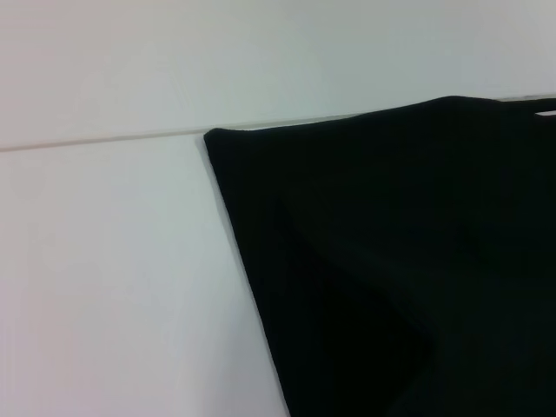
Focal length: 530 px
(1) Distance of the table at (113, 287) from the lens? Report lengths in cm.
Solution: about 25.3 cm
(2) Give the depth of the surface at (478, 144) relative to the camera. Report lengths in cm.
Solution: about 36.1 cm
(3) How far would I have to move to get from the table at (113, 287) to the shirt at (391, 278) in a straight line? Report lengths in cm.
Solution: about 13.9 cm
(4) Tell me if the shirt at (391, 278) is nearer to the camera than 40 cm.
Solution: yes
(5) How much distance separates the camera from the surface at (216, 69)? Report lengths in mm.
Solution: about 364 mm
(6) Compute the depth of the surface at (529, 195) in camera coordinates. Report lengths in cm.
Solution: about 34.5 cm
